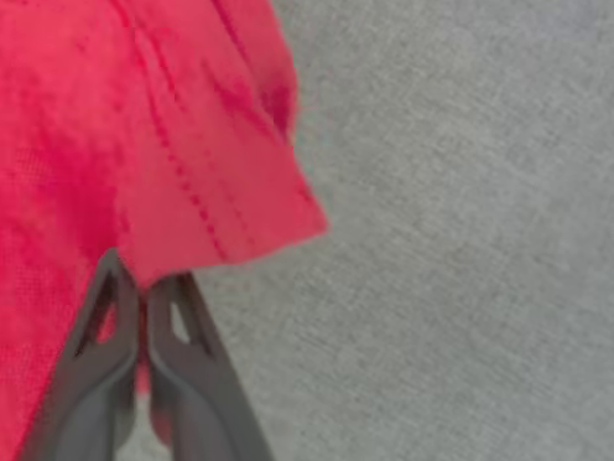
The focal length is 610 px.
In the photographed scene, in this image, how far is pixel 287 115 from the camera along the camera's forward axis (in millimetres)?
166

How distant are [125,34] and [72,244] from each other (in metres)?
0.057

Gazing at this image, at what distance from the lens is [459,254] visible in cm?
19.3

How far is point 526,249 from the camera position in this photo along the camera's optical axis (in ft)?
0.656

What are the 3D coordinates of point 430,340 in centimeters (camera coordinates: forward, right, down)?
(19.2, 3.4, 3.2)

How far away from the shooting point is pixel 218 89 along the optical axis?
0.151 meters

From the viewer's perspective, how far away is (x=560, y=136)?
20.2 centimetres

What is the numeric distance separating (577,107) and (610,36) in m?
0.024

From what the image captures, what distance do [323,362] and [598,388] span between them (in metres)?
0.087

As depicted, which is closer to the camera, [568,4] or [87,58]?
[87,58]

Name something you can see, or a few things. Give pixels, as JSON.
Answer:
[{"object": "bottom hem", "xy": [235, 197]}]

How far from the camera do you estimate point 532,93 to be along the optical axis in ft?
0.650

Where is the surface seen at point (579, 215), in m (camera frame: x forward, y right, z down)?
(0.205, 0.077, -0.005)

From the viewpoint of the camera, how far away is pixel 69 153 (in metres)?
0.150

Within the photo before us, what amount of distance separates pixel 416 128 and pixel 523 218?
42 mm

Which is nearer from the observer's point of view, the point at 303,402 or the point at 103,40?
the point at 103,40

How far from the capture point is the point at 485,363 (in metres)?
0.199
